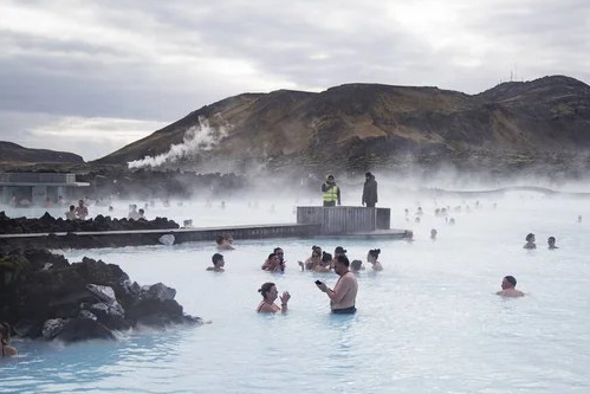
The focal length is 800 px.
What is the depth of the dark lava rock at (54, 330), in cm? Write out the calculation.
Edge pixels: (60, 318), (45, 338)
True span ≈ 25.7 cm
Span in pixels = √((60 − 45)² + (338 − 318)²) = 25 px
Distance = focal length × true span / span in pixels = 800 × 25.7 / 25 = 822.4 cm
